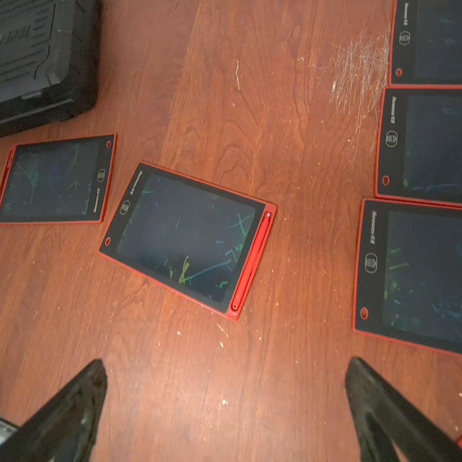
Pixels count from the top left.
the tablet @ (x=186, y=236) measured width: 5 inches.
direct distance the stylus @ (x=252, y=260)–the tablet @ (x=186, y=236): 4 inches.
the stylus @ (x=252, y=260) z-depth: 13 inches.
estimated depth of the tablet @ (x=186, y=236): 14 inches.
